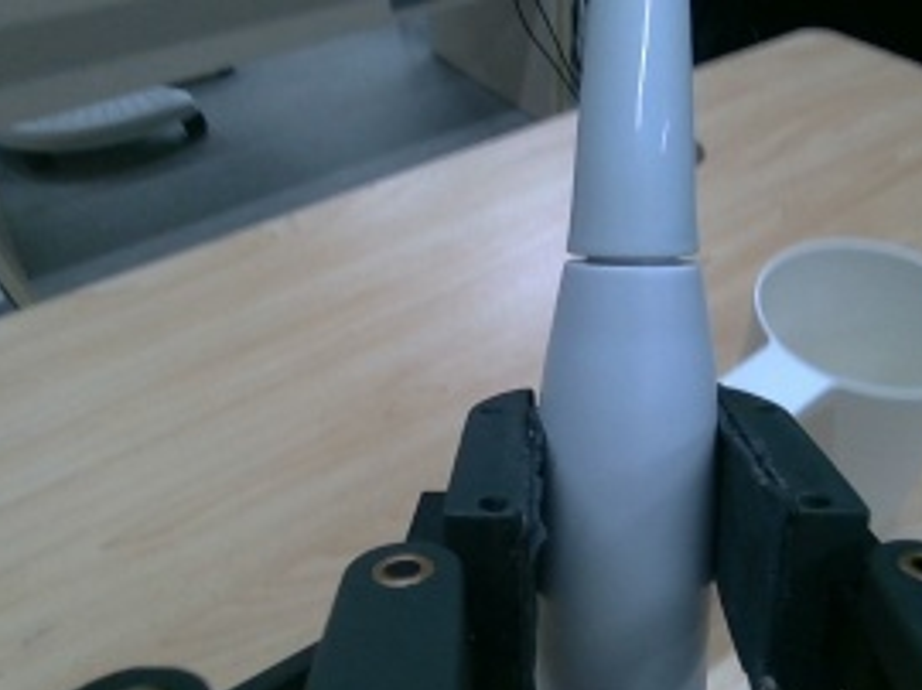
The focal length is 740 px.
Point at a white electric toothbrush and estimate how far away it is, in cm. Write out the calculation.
Pixel: (626, 397)
Edges: (540, 408), (715, 411)
Apparent size = sqrt((715 - 540)^2 + (411 - 408)^2) = 175 px
Actual size ≈ 2.2 cm
Distance = focal length * actual size / apparent size = 740 * 2.2 / 175 = 9.3 cm
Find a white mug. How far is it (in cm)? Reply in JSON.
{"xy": [872, 333], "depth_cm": 28.0}
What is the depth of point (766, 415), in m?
0.10
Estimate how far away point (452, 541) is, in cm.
7.5
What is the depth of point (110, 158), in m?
1.71
